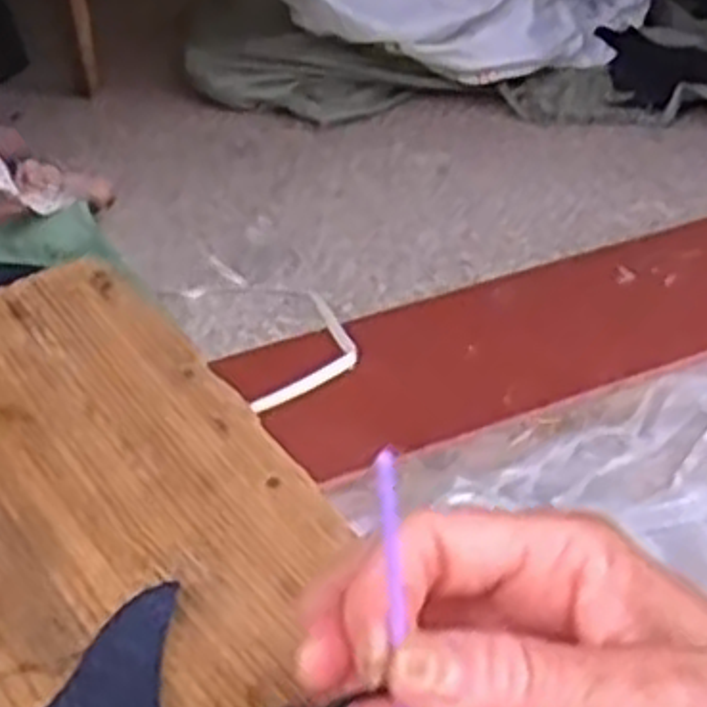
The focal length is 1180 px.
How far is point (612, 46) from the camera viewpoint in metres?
1.598

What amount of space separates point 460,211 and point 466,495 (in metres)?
0.484

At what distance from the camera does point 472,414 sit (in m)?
1.036

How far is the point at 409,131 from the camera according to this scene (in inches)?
59.43

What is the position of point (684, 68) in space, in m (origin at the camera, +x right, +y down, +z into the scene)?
(0.430, -0.370, 1.505)

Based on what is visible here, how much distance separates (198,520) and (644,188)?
105.4 centimetres

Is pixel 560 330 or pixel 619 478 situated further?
pixel 560 330

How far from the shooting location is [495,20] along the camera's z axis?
1.493 meters

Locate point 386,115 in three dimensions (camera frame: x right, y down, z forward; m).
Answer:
(0.043, -0.316, 1.555)

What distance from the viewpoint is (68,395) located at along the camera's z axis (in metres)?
0.449

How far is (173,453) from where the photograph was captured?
0.426m

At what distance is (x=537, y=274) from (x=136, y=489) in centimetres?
85.7

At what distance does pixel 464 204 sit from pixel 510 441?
1.349 feet

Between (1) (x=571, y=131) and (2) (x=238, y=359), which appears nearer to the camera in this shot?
(2) (x=238, y=359)

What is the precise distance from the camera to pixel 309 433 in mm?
1002

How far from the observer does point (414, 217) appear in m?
1.329

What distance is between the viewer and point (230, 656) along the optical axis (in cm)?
36.8

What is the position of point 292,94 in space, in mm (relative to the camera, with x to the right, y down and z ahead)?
(-82, -346, 1562)

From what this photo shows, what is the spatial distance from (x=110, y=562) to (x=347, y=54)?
1.304 metres

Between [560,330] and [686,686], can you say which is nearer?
[686,686]

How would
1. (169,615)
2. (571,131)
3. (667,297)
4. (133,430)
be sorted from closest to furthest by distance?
1. (169,615)
2. (133,430)
3. (667,297)
4. (571,131)

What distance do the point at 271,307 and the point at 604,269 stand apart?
1.160ft

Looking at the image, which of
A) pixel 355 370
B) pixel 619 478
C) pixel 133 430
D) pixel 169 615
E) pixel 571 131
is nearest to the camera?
pixel 169 615
